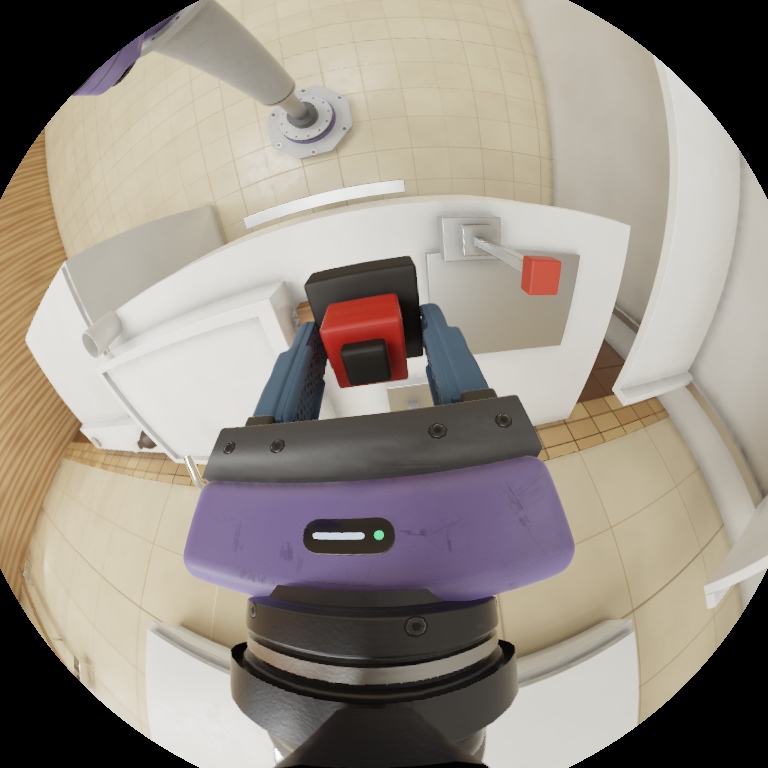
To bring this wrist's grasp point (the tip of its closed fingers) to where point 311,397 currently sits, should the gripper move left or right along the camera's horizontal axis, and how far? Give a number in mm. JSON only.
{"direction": "left", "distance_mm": 28}

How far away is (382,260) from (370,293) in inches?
0.89

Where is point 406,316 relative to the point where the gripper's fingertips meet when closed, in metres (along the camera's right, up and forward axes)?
(0.020, 0.007, -0.011)

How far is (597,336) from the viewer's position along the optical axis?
404 millimetres

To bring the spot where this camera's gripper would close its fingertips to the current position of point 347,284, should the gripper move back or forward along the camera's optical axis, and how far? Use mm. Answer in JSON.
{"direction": "back", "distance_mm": 25}

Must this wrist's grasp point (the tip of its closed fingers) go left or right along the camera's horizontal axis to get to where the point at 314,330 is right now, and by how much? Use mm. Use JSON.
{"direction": "left", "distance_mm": 31}

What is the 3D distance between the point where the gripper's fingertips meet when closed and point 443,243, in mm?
212

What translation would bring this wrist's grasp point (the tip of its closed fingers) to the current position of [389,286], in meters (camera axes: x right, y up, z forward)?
(0.011, 0.020, -0.023)

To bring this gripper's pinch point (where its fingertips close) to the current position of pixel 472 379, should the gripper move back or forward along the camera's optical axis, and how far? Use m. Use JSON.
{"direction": "back", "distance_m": 0.063}

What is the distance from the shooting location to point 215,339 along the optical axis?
32.7 centimetres

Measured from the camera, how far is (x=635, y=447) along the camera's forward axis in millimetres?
458

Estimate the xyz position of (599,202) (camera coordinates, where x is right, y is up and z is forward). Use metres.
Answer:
(0.872, 0.734, 0.584)

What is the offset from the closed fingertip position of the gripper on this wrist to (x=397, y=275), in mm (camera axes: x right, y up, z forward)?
(15, 24, -27)

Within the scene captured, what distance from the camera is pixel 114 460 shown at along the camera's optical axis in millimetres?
672

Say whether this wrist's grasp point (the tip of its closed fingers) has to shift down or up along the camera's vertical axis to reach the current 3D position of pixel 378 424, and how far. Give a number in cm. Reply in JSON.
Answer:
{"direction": "down", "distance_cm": 4.2}

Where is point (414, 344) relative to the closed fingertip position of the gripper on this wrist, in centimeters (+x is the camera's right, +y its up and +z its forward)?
(2.6, -0.7, 0.2)

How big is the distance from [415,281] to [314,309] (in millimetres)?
57

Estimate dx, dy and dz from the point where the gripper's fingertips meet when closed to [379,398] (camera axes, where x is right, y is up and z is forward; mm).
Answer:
(-1, -59, 349)

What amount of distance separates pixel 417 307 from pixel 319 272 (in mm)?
60

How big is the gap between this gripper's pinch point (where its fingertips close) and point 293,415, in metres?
0.077
